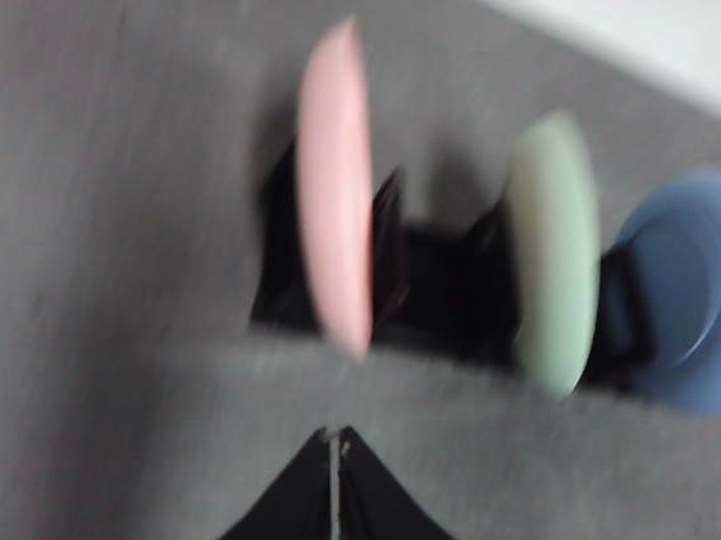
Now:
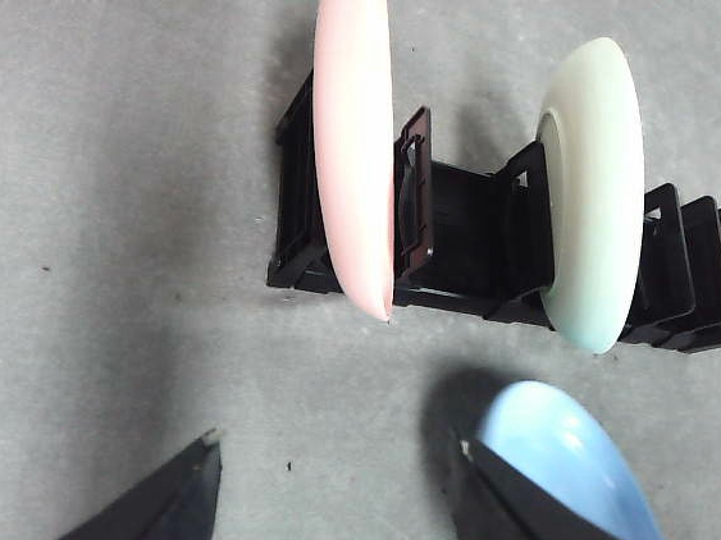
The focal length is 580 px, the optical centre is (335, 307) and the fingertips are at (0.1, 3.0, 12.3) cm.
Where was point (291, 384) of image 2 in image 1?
[272, 415]
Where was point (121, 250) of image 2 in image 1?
[111, 286]
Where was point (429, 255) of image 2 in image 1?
[404, 302]
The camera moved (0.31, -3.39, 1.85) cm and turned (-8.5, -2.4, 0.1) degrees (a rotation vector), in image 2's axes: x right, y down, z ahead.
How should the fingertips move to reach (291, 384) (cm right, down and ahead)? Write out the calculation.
In image 1: (272, 415)
Lens distortion: small
With the camera's turn undone = (272, 415) rotated by (8.5, 2.4, -0.1) degrees = (297, 328)
Parallax in y = 328 - 384 = -56 px
Pixels from centre = 328 - 307 = 21 px
Depth = (focal length × move down - pixels from centre × move ahead) / parallax = (580 × (-3.39) - 21 × 1.85) / (-56) = (-1966.2 - 38.85) / (-56) = -2005.05 / (-56) = 35.8 cm
Right of the camera = (x - centre x) × depth / focal length = (291 - 335) × 35.8 / 580 = -2.7 cm
Down from the camera = (y - centre y) × depth / focal length = (384 - 307) × 35.8 / 580 = 4.8 cm
From the fingertips = (right, down, depth) - fingertips = (-2.7, 4.8, 35.8) - (0.1, 3.0, 12.3) = (-2.8, 1.8, 23.5) cm
Would closing now pinch that exact spot? no
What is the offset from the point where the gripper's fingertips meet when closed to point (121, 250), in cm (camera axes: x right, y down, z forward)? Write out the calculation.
In image 1: (111, 286)
Lens distortion: small
With the camera's turn undone = (111, 286) rotated by (8.5, 2.4, -0.1) degrees = (135, 200)
Parallax in y = 200 - 250 = -50 px
Pixels from centre = 200 - 307 = -107 px
Depth = (focal length × move down - pixels from centre × move ahead) / parallax = (580 × (-3.39) - (-107) × 1.85) / (-50) = (-1966.2 - (-197.95)) / (-50) = -1768.25 / (-50) = 35.4 cm
Right of the camera = (x - centre x) × depth / focal length = (121 - 335) × 35.4 / 580 = -13.1 cm
Down from the camera = (y - centre y) × depth / focal length = (250 - 307) × 35.4 / 580 = -3.5 cm
From the fingertips = (right, down, depth) - fingertips = (-13.1, -3.5, 35.4) - (0.1, 3.0, 12.3) = (-13.2, -6.5, 23.1) cm
Would closing now pinch that exact spot? no
